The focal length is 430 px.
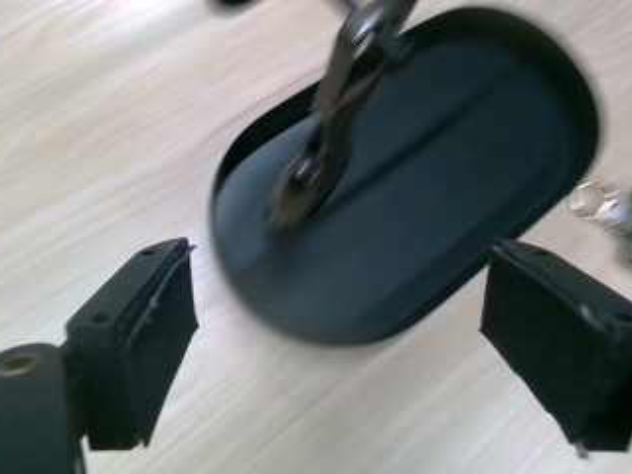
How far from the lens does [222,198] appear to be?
0.886 feet

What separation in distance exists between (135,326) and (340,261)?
0.210m

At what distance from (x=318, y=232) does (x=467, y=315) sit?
11.0cm

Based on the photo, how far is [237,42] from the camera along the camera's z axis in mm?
304

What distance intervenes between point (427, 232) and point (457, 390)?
10.1 centimetres

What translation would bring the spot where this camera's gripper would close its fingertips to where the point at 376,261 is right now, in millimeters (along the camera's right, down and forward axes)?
(34, 8, 165)

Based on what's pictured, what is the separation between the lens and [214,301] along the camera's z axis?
253 mm

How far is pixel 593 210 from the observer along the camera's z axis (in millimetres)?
317

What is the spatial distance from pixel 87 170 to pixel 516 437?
312mm

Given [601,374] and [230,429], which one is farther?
[230,429]

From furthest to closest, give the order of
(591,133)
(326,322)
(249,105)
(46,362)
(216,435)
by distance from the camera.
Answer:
(591,133), (249,105), (326,322), (216,435), (46,362)

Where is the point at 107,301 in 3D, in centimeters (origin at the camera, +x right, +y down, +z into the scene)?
(-3.5, 1.1, 7.0)

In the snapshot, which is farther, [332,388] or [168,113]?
[168,113]

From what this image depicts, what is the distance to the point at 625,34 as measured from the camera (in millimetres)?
375

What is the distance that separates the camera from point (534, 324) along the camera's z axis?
0.276 feet

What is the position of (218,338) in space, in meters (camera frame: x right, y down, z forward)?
(-0.057, 0.059, 0.248)

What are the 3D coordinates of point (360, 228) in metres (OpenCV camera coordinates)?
(0.029, -0.006, 0.283)

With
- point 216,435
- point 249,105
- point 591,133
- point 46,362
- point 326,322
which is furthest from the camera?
point 591,133

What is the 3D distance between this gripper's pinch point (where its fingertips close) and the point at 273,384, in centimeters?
15.8

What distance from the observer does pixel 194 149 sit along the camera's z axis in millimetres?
278

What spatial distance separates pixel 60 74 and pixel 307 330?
23.2cm

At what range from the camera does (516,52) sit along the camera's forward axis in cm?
34.2

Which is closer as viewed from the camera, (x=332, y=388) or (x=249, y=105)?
(x=332, y=388)

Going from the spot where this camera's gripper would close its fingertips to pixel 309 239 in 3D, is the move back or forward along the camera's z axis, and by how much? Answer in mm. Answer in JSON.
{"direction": "forward", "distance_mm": 160}

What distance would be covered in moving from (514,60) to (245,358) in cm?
30.2

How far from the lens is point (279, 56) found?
0.308m

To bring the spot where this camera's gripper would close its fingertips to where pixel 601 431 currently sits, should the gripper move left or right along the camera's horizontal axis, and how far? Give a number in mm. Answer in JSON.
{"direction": "right", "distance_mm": 43}
